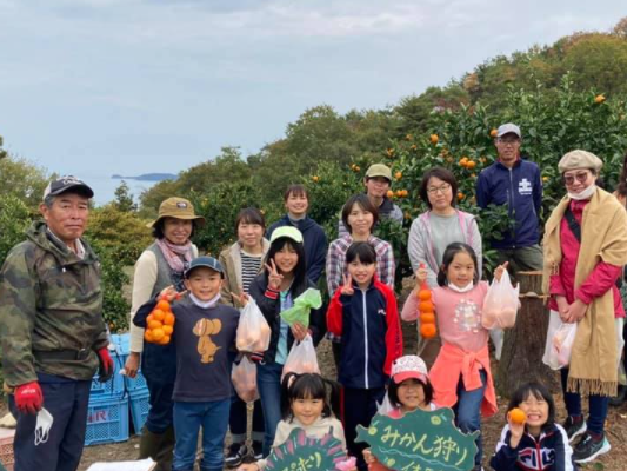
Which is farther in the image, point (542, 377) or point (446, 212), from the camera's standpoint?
point (542, 377)

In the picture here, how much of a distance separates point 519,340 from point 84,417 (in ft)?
10.1

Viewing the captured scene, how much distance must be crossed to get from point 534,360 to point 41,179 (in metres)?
36.8

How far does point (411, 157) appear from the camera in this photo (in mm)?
6087

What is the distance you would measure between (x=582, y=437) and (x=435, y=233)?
5.35ft

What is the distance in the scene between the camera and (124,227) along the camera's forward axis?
13.6 metres

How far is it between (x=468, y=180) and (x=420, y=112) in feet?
66.7

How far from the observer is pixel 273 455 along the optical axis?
3.19 metres

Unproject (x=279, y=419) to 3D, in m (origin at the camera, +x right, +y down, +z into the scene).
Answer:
(-0.20, 1.09, 3.74)

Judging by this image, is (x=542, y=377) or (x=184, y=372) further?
(x=542, y=377)

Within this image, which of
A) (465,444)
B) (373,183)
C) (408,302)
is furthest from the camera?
(373,183)

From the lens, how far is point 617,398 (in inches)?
181

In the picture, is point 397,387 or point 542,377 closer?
point 397,387

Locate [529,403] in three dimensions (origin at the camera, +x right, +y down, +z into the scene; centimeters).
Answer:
(111, 86, 318)

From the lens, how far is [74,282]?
132 inches

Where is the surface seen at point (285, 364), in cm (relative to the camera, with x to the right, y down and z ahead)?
(-16, 74, 365)

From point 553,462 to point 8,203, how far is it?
6194 mm

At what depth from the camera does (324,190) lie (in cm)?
694

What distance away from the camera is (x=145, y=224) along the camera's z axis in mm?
14092

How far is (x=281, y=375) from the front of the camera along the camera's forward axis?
3.77 meters

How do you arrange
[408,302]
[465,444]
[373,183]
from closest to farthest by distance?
[465,444] < [408,302] < [373,183]

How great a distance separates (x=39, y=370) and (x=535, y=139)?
458cm

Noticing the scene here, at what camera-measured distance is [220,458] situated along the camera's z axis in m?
3.61
